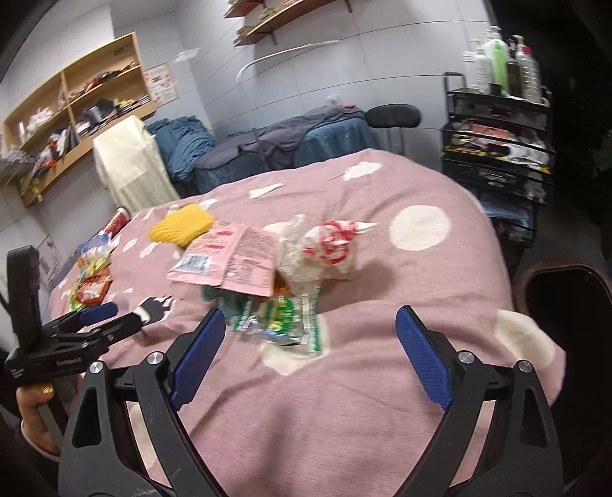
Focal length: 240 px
sensor-to-spot at pixel [404, 233] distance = 23.4 centimetres
depth diff the spot at pixel [189, 128] - the spot at pixel [310, 244] = 183.5 centimetres
range to the spot at pixel [290, 153] = 90.8 centimetres
distance camera to the spot at pixel [208, 390] = 14.3 centimetres
distance from camera to the spot at pixel [430, 298] = 16.1 centimetres
depth at the spot at pixel [157, 282] = 32.9 centimetres
